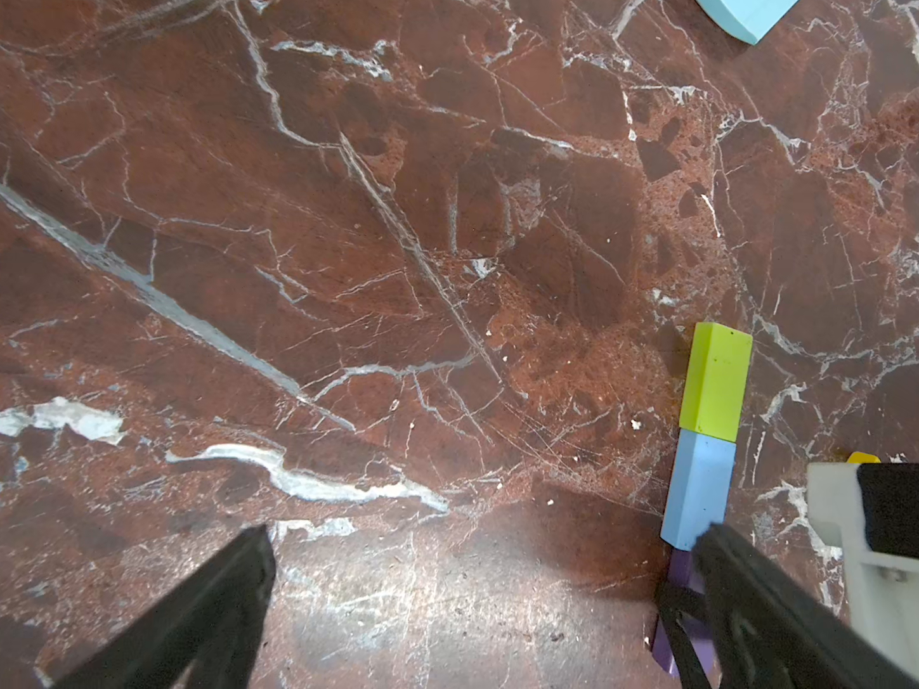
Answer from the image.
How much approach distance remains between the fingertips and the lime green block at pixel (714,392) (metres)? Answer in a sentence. The forward distance from the fingertips along the gripper's axis to the lime green block at pixel (714,392) is 0.14 metres.
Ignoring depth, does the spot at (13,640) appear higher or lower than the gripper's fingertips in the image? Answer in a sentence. The spot at (13,640) is lower in the image.
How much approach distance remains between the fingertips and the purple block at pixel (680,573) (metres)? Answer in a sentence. The forward distance from the fingertips along the gripper's axis to the purple block at pixel (680,573) is 0.09 metres.
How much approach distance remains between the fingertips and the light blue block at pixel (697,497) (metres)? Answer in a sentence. The forward distance from the fingertips along the gripper's axis to the light blue block at pixel (697,497) is 0.11 metres.
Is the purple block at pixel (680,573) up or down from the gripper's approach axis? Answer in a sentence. To aim directly at the purple block at pixel (680,573), the end effector must shift, in its own frame, down.
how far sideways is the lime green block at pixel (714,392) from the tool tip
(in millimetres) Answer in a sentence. The lateral shift required before the jaws line up with the lime green block at pixel (714,392) is 131 millimetres to the right.
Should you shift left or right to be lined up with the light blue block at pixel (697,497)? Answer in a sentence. The light blue block at pixel (697,497) is positioned to the gripper's right.
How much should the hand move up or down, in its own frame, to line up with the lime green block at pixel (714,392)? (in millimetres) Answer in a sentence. The up/down offset of the lime green block at pixel (714,392) from the tool axis, in the gripper's own frame, is 63 millimetres down.
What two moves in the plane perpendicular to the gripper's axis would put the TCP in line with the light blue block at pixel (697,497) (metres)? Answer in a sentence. The sideways and vertical offset from the gripper's axis to the light blue block at pixel (697,497) is 0.12 metres to the right and 0.11 metres down.
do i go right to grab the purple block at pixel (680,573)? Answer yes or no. yes
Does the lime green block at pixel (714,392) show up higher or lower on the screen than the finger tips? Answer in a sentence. In the image, the lime green block at pixel (714,392) appears higher than the finger tips.
